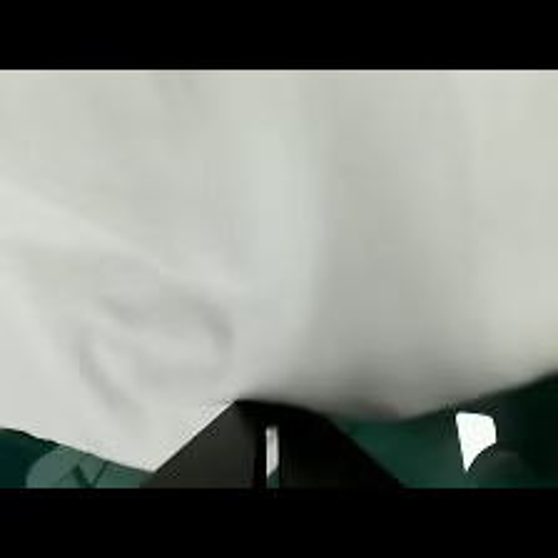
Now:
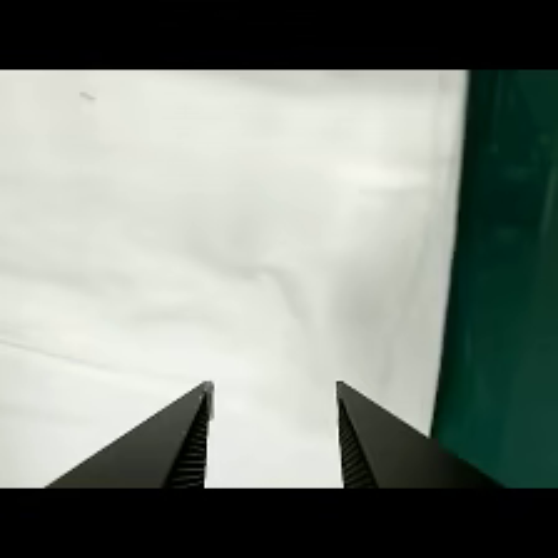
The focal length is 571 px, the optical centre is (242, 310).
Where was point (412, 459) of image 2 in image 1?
on the gripper
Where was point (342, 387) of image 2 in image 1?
on the gripper
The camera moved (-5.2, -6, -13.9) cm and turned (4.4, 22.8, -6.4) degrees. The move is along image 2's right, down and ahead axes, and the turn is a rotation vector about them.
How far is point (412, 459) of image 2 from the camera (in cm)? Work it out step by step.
In image 1: it moves with the camera, so can't triangulate
Depth by eye ~ 11.3 cm
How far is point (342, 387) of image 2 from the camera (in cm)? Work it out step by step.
In image 1: it moves with the camera, so can't triangulate
Depth by eye ~ 16.0 cm
